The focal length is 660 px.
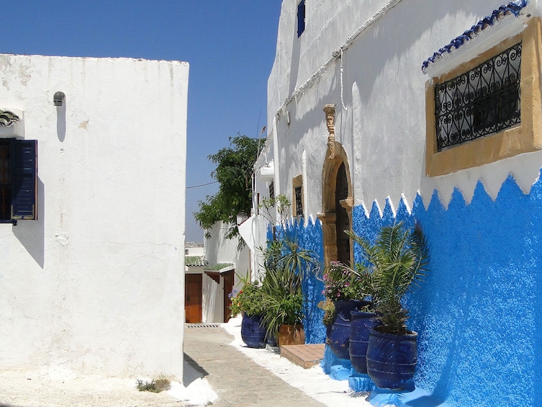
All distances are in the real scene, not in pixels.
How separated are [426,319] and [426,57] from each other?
98.4 inches

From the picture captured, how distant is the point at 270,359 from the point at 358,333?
3.03 m

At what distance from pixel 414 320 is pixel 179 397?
7.96 ft

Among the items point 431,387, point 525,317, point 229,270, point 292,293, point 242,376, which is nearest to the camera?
point 525,317

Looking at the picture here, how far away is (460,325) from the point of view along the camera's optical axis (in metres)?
5.54

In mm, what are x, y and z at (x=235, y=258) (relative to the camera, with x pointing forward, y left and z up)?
(21337, 1141, -1774)

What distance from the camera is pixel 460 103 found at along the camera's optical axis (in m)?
5.53

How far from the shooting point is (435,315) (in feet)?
19.8

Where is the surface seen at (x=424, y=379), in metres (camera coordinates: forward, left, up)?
(6.22, -1.46, -1.68)

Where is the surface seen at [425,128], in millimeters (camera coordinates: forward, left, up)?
(6231, -1470, 714)

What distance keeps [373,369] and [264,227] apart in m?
8.00

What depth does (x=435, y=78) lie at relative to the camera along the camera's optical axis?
5.92 meters

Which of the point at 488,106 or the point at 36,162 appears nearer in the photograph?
the point at 488,106

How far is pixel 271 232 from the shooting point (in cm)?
1308

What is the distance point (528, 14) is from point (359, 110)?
12.4ft

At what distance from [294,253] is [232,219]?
1220cm

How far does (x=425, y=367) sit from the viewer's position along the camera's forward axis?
20.5ft

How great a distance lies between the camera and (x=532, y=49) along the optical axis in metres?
4.45

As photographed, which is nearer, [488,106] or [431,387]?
[488,106]

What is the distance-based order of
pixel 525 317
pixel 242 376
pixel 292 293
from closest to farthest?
pixel 525 317
pixel 242 376
pixel 292 293

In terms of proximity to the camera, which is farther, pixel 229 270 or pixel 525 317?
pixel 229 270

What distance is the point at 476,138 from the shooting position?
5249 millimetres

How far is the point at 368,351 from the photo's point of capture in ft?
20.4
